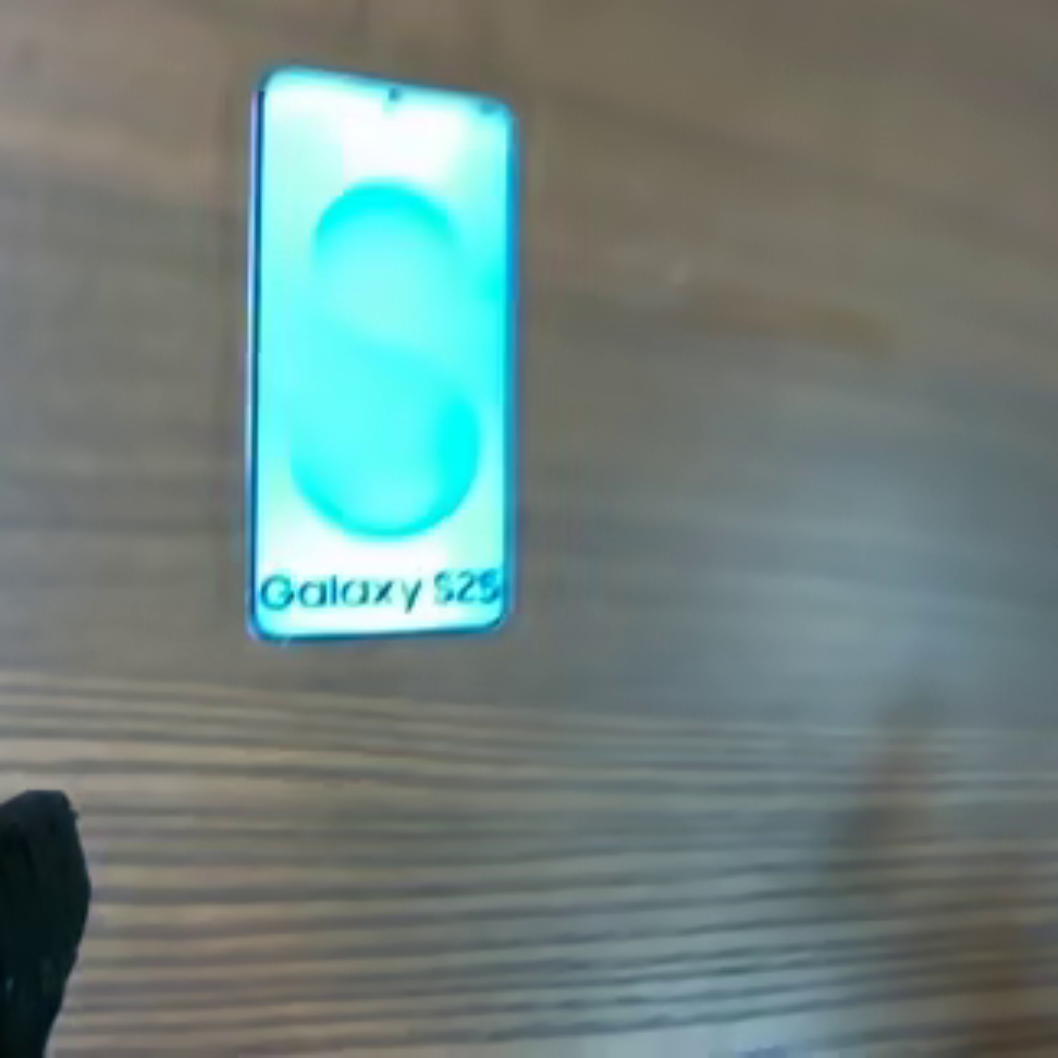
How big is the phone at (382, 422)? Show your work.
Real size ≈ 14.6 cm
Edge pixels: (382, 83), (382, 635)
Size in pixels = 635 − 83 = 552 px
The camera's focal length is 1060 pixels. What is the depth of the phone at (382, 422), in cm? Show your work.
Depth = focal length × real size ÷ size in pixels = 1060 × 14.6 ÷ 552 = 28.0 cm
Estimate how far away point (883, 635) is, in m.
0.358
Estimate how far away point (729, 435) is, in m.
0.332
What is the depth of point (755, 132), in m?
0.337
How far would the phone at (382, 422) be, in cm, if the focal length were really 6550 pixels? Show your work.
Depth = focal length × real size ÷ size in pixels = 6550 × 14.6 ÷ 552 = 173.2 cm
